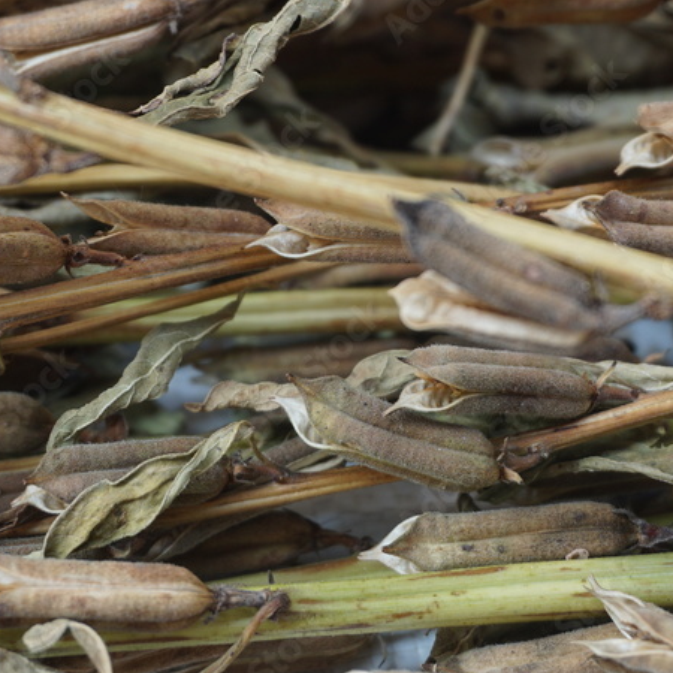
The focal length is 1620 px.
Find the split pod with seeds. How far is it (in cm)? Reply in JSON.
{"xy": [87, 591], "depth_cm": 15.3}
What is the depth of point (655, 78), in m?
0.23
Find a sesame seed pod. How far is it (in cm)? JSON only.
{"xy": [506, 536], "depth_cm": 16.8}
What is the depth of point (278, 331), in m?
0.19
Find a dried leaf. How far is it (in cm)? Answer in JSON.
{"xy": [286, 24], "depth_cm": 16.5}
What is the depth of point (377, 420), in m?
0.16
